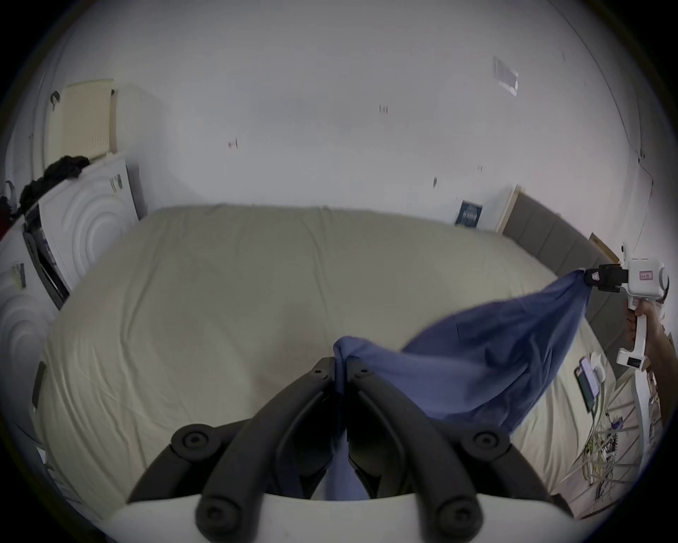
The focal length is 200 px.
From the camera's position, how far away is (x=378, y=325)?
43.2cm

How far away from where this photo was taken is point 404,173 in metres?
0.839

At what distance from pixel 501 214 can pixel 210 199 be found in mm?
1668

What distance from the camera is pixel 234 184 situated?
2.618 ft

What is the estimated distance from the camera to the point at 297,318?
1.381ft

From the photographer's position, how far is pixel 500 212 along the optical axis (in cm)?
95.9

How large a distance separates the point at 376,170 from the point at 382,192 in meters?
0.111

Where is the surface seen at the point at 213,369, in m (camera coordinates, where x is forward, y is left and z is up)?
(0.289, 0.228, -0.177)

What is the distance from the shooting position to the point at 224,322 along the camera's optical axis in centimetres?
37.6

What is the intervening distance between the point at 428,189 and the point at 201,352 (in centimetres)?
108.0

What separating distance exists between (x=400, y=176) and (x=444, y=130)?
33.2 centimetres

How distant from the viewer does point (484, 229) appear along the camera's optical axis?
1031 millimetres

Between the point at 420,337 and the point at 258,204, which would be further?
the point at 258,204

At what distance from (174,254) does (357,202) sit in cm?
79.6

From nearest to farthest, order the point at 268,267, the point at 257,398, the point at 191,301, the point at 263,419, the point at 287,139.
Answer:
the point at 263,419, the point at 257,398, the point at 191,301, the point at 268,267, the point at 287,139

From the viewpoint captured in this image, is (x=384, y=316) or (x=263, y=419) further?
(x=384, y=316)

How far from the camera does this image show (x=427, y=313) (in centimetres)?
48.0

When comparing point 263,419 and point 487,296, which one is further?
point 487,296

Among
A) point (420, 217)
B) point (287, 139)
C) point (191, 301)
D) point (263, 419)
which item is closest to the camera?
point (263, 419)

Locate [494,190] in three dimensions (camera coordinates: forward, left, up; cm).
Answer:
(88.5, -91.6, 48.0)

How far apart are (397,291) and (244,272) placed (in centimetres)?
42.5

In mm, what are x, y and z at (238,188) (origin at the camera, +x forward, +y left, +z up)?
(813, 473, 392)

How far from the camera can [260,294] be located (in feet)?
1.510
